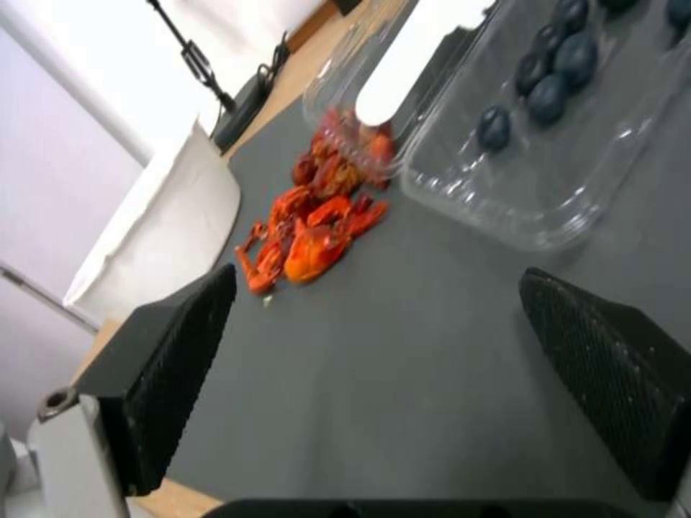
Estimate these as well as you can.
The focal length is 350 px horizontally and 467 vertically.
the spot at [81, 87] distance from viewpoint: 101.6 centimeters
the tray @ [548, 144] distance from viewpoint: 16.7 centimeters
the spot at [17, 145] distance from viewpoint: 92.5 centimeters
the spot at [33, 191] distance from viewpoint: 93.9 centimeters
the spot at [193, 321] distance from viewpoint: 9.4 centimeters
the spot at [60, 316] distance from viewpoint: 96.3 centimeters
